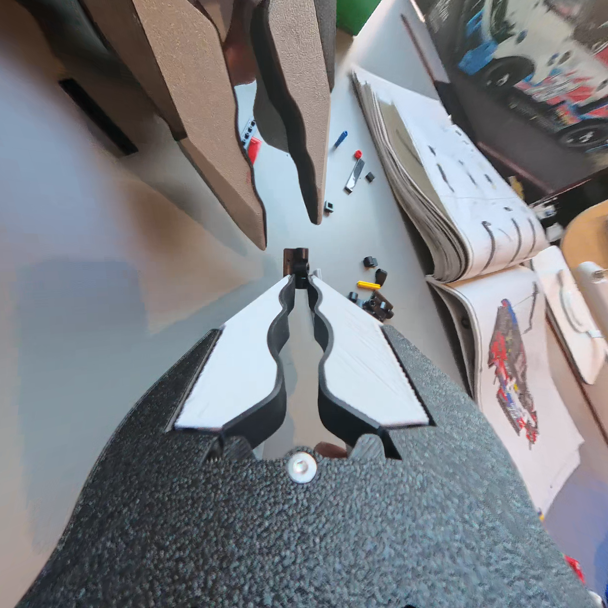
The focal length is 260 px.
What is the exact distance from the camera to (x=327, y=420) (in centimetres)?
7.5

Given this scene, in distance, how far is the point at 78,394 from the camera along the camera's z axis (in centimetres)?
11.5

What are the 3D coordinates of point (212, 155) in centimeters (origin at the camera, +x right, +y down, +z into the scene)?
(-3.9, -6.4, 11.0)

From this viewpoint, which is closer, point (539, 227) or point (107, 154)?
point (107, 154)

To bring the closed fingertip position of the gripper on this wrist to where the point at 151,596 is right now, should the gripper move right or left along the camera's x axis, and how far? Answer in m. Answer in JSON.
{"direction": "left", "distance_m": 0.022}

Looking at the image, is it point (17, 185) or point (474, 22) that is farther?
point (474, 22)

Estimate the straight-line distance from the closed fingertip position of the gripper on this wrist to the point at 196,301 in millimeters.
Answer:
64

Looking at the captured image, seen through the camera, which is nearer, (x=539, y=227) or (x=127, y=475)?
(x=127, y=475)

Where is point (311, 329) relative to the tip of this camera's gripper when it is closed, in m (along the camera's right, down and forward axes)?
(0.006, 0.032, 0.032)

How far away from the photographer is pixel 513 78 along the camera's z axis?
38.1cm

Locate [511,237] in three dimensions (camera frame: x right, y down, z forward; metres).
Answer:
(0.223, -0.072, 0.274)

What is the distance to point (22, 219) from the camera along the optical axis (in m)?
0.121

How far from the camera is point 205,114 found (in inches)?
4.04

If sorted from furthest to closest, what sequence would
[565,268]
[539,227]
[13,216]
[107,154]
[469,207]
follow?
[565,268]
[539,227]
[469,207]
[107,154]
[13,216]

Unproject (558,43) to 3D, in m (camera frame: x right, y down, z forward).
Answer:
(0.338, -0.347, 0.340)

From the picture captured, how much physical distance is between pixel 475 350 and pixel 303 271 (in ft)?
0.714

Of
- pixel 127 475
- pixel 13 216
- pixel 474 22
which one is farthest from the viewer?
pixel 474 22

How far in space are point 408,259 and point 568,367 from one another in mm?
355

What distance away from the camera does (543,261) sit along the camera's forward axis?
0.446 meters

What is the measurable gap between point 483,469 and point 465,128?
0.545 m

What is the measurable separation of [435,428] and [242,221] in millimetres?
122

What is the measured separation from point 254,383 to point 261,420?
0.010 meters

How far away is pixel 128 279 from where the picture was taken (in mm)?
136

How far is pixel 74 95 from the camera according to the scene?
14.3 centimetres

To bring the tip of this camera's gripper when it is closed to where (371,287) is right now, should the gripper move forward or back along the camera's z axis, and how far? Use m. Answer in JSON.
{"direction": "forward", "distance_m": 0.066}

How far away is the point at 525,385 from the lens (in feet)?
1.002

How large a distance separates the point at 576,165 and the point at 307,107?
0.450 m
